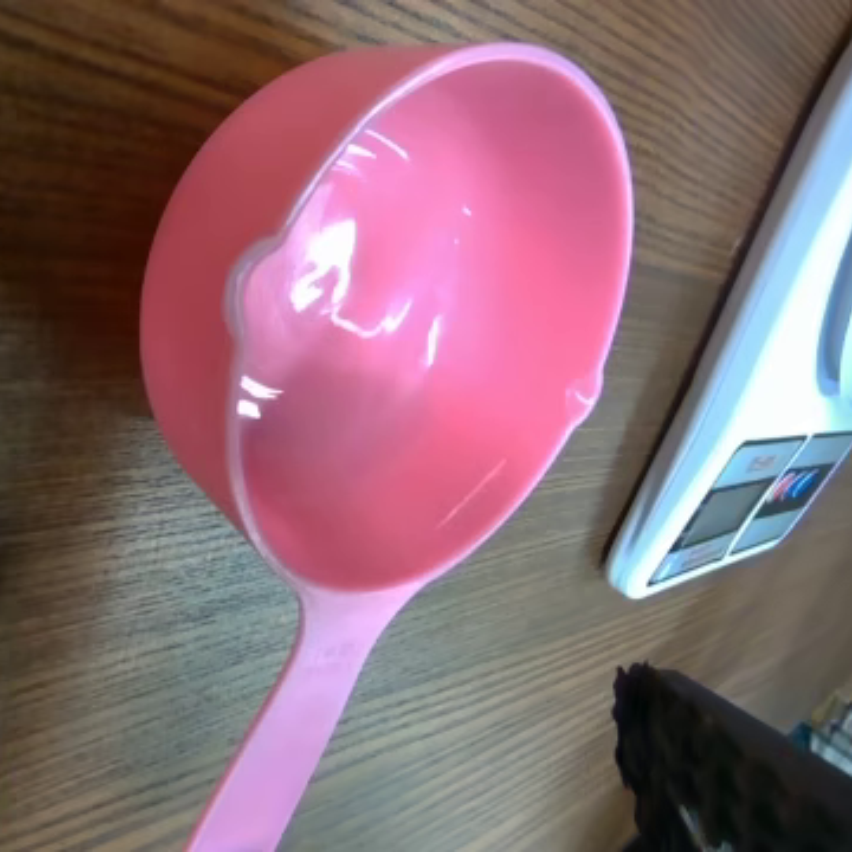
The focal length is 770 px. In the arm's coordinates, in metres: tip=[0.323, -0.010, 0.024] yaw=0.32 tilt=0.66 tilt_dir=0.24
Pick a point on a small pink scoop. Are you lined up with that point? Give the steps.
Small pink scoop: at (391, 263)
Spot straight below the gripper: (155, 535)
Error right in the image ≈ 0.045 m
Error up in the image ≈ 0.039 m
Image right, in the arm's axes = (cos(yaw), sin(yaw)) = (cos(0.32), sin(0.32)) = (0.949, 0.315)
Image up, in the arm's axes = (-sin(yaw), cos(yaw)) = (-0.315, 0.949)
Move = error right * image right + error up * image up = 0.045 * (0.949, 0.315) + 0.039 * (-0.315, 0.949) = (0.030, 0.051) m
Target = tip + move = (0.323, -0.010) + (0.030, 0.051) = (0.353, 0.041) m
Length of the move = sqrt(0.030^2 + 0.051^2) = 0.059 m
Lined up (within 0.02 m)? 0.059 >= 0.02, so no
